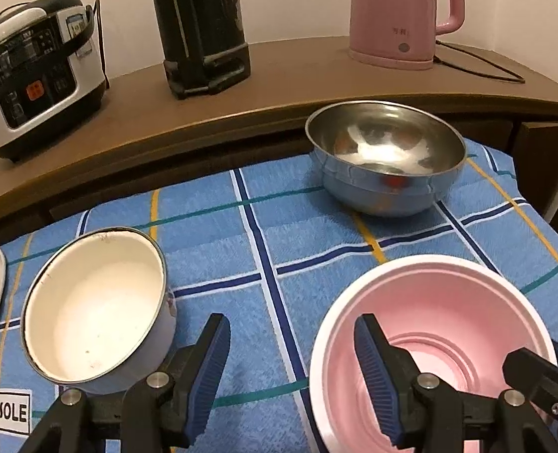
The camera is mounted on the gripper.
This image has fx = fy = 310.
How far is the wooden counter at x=286, y=97 from me, looking through this camera?
(A) 48.5 cm (B) 12.5 cm (C) 30.8 cm (D) 19.6 cm
C
How far is the surface at x=37, y=141 from me, looking through this camera?
(A) 29.9 cm (B) 12.2 cm (C) 19.1 cm (D) 7.8 cm
A
How far is the surface at x=452, y=148 from me, looking through this camera?
(A) 21.4 cm (B) 15.1 cm (C) 30.3 cm (D) 42.9 cm
A
How far is the surface at x=324, y=57 from me, looking through this camera?
(A) 27.7 cm (B) 70.3 cm (C) 44.1 cm
C
